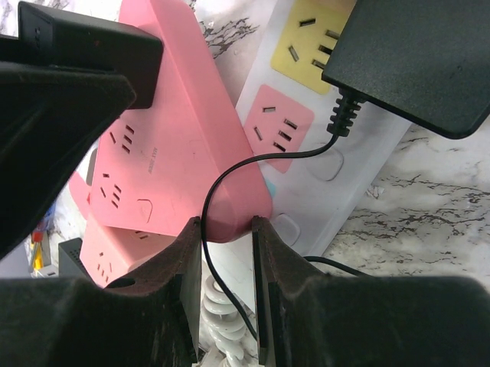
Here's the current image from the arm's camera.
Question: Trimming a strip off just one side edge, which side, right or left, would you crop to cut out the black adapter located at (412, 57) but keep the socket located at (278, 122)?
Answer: Right

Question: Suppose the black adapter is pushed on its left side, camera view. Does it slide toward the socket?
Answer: No

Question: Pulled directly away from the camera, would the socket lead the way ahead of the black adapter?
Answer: Yes

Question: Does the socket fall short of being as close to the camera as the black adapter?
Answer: Yes

